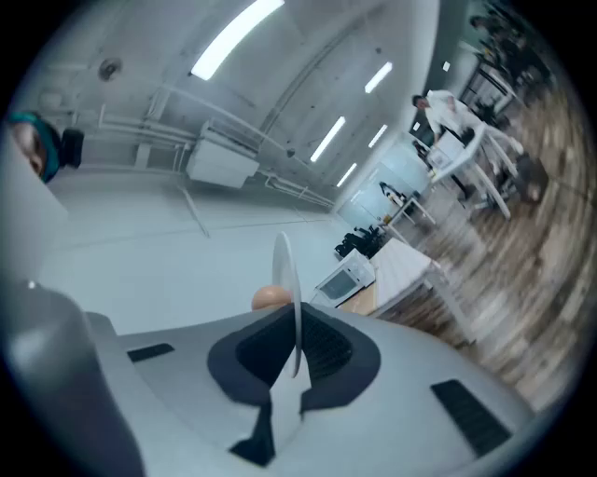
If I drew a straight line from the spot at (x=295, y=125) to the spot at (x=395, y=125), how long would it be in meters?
The spot at (x=395, y=125) lies at a distance from the spot at (x=295, y=125) of about 5.52 m.
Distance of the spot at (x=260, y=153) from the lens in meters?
Seen from the camera, the spot at (x=260, y=153) lies at a depth of 2.77 m.
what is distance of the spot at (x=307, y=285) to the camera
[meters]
The photo places the spot at (x=307, y=285) at a depth of 1.68 m.
